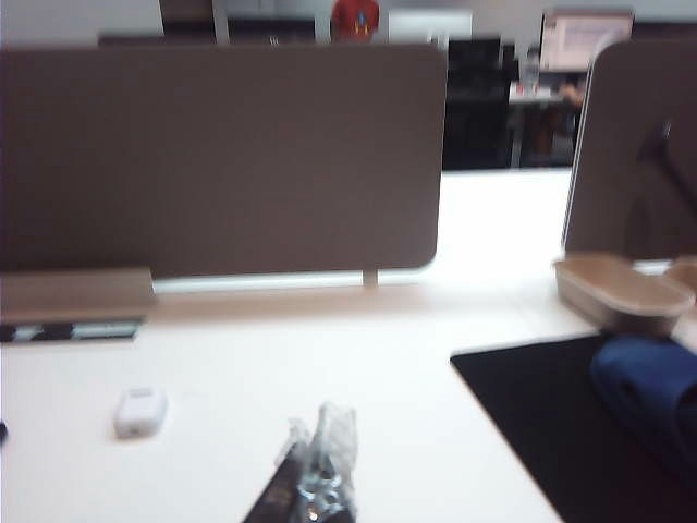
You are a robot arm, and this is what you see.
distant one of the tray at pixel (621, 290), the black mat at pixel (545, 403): tray
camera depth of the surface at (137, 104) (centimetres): 64.5
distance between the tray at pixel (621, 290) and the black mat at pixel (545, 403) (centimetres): 30.4
